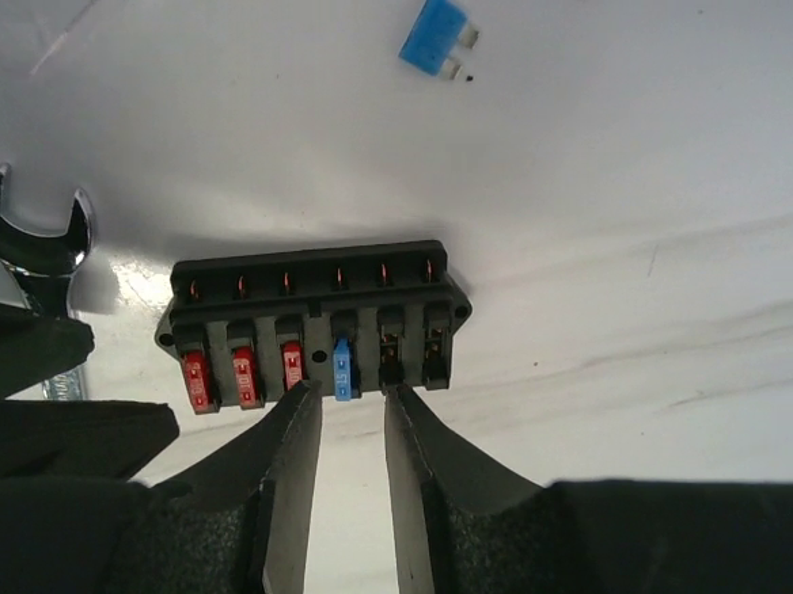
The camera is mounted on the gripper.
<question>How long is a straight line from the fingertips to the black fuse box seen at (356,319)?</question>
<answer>3.3 cm.</answer>
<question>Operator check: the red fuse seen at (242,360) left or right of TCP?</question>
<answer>Left.</answer>
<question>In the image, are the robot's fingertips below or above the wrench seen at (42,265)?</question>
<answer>Below.</answer>
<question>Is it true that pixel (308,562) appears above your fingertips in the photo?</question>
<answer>No.</answer>
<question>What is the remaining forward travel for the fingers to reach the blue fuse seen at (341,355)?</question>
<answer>2.4 cm.</answer>
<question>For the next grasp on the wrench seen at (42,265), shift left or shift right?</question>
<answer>Left.</answer>
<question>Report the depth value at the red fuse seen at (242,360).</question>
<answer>17.2 cm.</answer>
